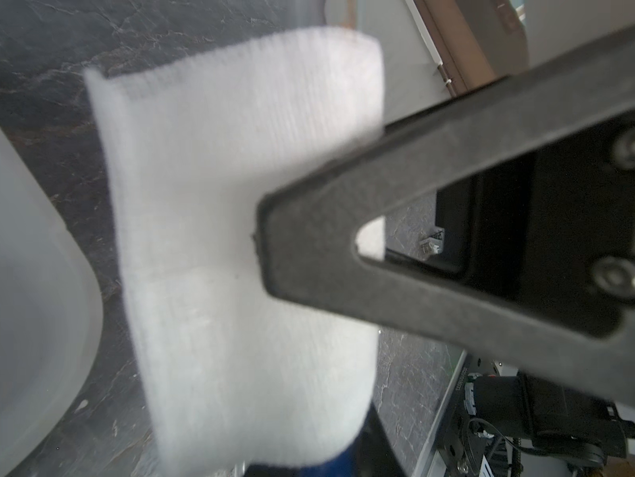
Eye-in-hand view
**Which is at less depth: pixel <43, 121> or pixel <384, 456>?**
pixel <384, 456>

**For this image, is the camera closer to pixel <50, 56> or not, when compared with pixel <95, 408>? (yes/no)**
no

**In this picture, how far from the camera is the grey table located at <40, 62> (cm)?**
approx. 18.0cm

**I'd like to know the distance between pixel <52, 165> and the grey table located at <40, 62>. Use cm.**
approx. 7.4cm

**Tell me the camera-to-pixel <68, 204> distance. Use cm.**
approx. 16.7cm

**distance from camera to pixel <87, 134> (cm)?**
approx. 18.4cm

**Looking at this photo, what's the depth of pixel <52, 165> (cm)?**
approx. 16.7cm

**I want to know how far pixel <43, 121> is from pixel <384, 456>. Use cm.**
approx. 24.9cm

